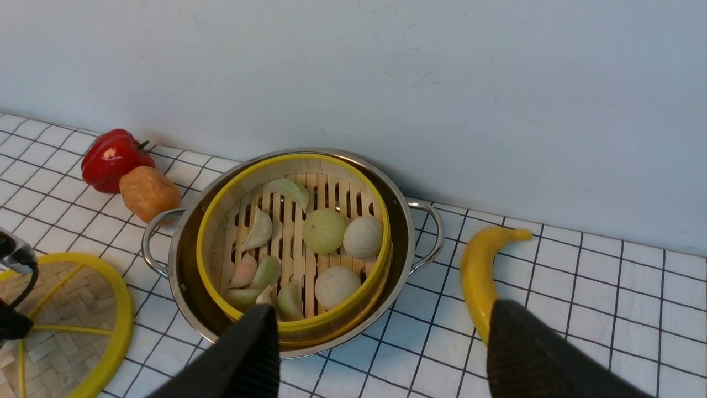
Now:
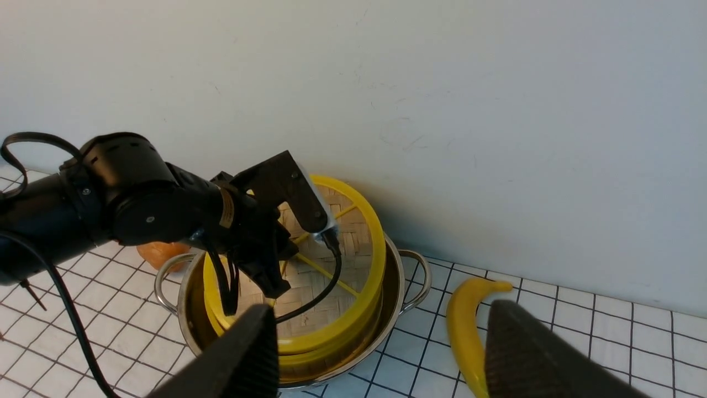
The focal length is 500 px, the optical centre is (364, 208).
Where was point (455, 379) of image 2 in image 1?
[470, 337]
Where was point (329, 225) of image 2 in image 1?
moved
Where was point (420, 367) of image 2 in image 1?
[432, 324]
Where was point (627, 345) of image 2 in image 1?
[658, 297]
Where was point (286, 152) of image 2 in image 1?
moved
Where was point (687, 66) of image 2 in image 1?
out of view
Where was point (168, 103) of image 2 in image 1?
[142, 35]
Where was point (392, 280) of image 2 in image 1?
[402, 235]
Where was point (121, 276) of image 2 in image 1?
[110, 229]
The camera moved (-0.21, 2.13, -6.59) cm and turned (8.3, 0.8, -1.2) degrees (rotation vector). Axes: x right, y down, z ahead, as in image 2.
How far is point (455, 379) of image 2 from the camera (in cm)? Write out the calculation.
Match in image 1: (470, 337)
Lens distortion: small
With the camera's turn undone = (470, 337) rotated by (-8.3, -0.8, 1.2) degrees = (464, 420)
Parallax in y = 420 - 379 = 41 px
Pixels from centre = 420 - 208 = 212 px
Depth = (focal length × move down - pixels from centre × move ahead) / parallax = (500 × 2.13 - 212 × (-6.59)) / 41 = (1065 - (-1397.08)) / 41 = 2462.08 / 41 = 60.1 cm
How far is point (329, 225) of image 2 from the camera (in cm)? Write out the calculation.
Match in image 1: it moved, so can't triangulate
Estimated depth ≈ 45.4 cm
